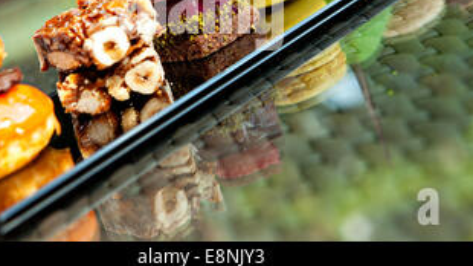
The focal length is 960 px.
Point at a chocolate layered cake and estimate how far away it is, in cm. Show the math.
Position in the image: (95, 32)
Edges: (37, 51), (154, 14)
Apparent size = sqrt((154 - 37)**2 + (51 - 14)**2) = 123 px
Actual size ~ 3.6 cm
Distance = focal length * actual size / apparent size = 960 * 3.6 / 123 = 28.1 cm
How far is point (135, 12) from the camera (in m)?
0.289
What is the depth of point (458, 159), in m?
0.223
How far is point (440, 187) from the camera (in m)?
0.218
